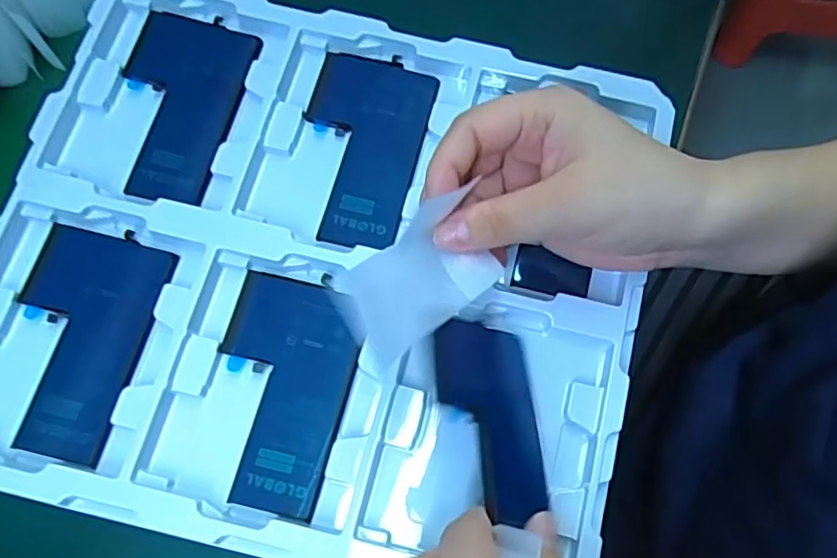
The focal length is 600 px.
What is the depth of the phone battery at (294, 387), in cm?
28.4
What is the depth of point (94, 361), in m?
0.282
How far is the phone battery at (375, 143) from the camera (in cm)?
31.9
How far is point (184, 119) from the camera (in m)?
0.315
